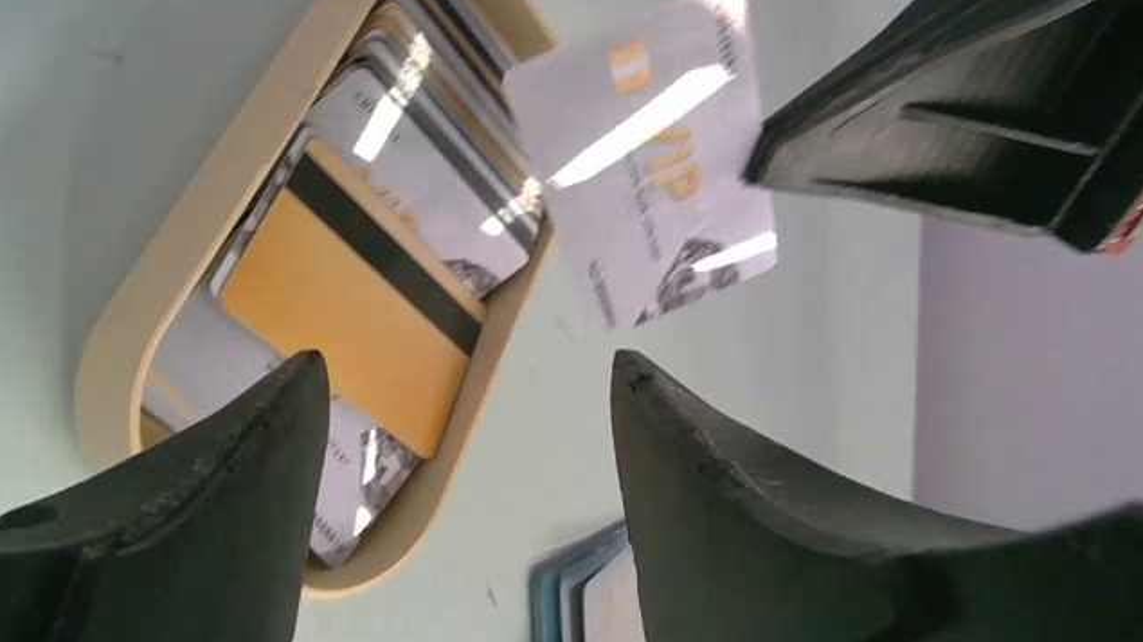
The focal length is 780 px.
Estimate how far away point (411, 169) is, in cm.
22.1
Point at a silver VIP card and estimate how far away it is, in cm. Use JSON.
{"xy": [638, 110], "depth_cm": 16.8}
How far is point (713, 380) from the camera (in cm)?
44.0
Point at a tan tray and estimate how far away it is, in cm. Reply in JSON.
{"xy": [171, 263], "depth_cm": 18.0}
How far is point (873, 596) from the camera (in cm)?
5.1
